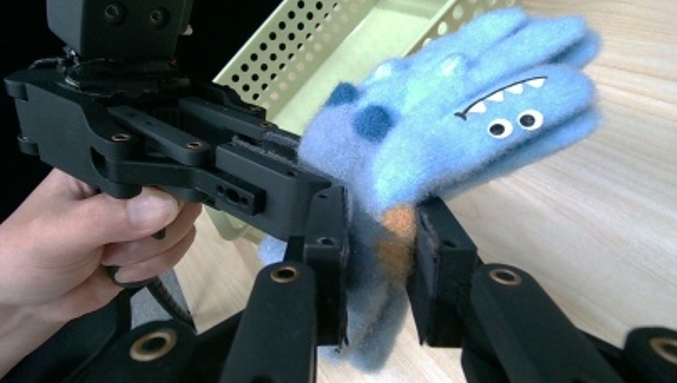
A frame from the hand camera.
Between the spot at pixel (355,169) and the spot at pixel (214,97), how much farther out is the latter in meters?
0.077m

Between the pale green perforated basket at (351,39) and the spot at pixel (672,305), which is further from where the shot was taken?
the pale green perforated basket at (351,39)

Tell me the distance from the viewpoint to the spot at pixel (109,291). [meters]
0.193m

